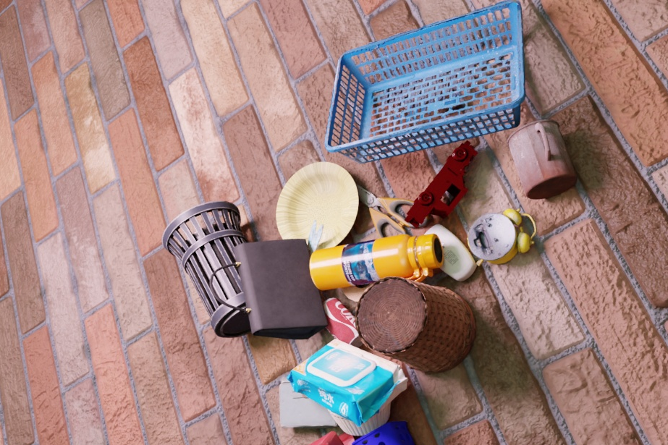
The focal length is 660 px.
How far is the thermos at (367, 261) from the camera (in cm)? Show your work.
Edges: (308, 267), (442, 254)
True size across the view ≈ 23.8 cm
Size in pixels = √((442 − 308)² + (267 − 254)²) = 135 px
Distance from the camera = focal length × true size / size in pixels = 660 × 23.8 / 135 = 116.4 cm
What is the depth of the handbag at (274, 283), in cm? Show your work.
Edges: (282, 240), (282, 338)
True size across the view ≈ 17.6 cm
Size in pixels = 338 − 240 = 98 px
Distance from the camera = focal length × true size / size in pixels = 660 × 17.6 / 98 = 118.5 cm
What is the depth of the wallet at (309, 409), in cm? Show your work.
Edges: (280, 422), (335, 422)
True size across the view ≈ 10.2 cm
Size in pixels = 335 − 280 = 55 px
Distance from the camera = focal length × true size / size in pixels = 660 × 10.2 / 55 = 122.4 cm
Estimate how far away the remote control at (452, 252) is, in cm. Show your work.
Edges: (433, 225), (466, 279)
True size across the view ≈ 11.3 cm
Size in pixels = √((466 − 433)² + (279 − 225)²) = 63 px
Distance from the camera = focal length × true size / size in pixels = 660 × 11.3 / 63 = 118.4 cm
